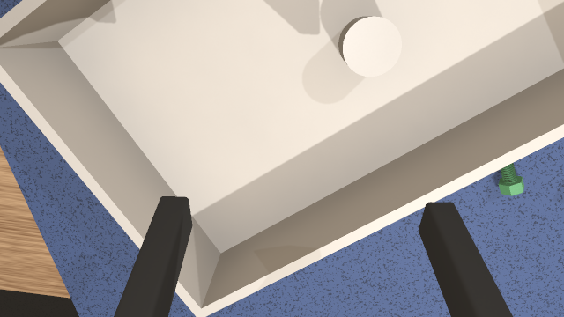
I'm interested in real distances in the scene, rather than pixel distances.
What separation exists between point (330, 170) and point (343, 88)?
0.173ft

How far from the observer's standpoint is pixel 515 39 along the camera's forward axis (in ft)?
0.743

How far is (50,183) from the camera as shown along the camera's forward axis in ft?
0.907

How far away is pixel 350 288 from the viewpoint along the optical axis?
0.291m

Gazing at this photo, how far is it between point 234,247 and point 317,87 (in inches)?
4.81

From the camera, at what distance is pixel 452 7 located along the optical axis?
0.223 m

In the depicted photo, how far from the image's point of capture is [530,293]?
284 millimetres

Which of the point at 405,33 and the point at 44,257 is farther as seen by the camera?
the point at 44,257

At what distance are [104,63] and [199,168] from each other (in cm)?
8.5

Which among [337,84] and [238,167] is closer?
[337,84]

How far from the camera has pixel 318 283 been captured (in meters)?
0.292

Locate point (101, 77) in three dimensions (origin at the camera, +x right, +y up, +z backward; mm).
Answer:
(-110, 50, -247)

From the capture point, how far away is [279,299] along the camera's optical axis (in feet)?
0.978

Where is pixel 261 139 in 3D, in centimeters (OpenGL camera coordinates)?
(-1.3, 1.2, -25.4)

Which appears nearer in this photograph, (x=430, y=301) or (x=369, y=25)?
(x=369, y=25)

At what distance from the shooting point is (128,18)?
0.769 feet

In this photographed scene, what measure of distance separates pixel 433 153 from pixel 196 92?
14.4 centimetres
